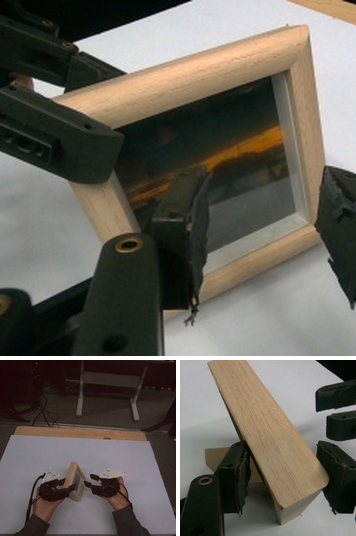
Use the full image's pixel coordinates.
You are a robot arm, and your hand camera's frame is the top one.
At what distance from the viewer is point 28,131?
11.9cm

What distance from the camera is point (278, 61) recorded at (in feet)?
0.449

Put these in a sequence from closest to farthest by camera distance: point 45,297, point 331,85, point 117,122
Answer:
point 117,122
point 45,297
point 331,85

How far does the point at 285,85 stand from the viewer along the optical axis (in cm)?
14.5

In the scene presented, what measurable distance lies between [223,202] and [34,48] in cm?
11.4

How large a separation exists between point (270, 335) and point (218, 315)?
30 mm

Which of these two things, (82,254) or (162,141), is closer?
(162,141)

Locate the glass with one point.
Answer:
(215, 162)

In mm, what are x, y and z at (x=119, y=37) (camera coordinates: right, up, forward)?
(-77, 189, 453)

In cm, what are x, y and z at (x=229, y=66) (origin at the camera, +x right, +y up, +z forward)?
(2.2, 4.7, 13.4)

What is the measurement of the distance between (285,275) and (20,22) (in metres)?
0.191

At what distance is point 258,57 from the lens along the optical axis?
0.135 metres

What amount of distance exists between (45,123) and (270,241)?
12.3cm

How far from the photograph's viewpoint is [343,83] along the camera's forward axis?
296mm

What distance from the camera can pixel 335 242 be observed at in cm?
8.1

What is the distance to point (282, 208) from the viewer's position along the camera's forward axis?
175 mm

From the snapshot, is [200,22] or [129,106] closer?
[129,106]

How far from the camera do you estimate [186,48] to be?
402 millimetres
